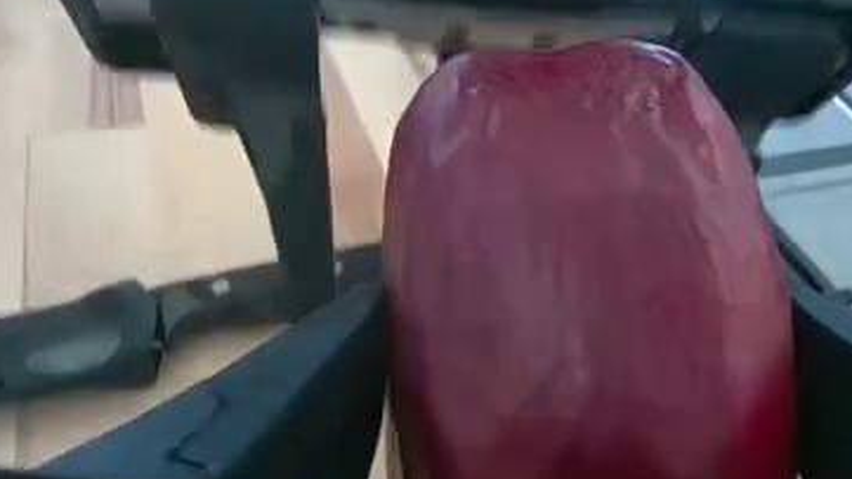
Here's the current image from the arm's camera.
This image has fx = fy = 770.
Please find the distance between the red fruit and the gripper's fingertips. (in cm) 2.8 centimeters
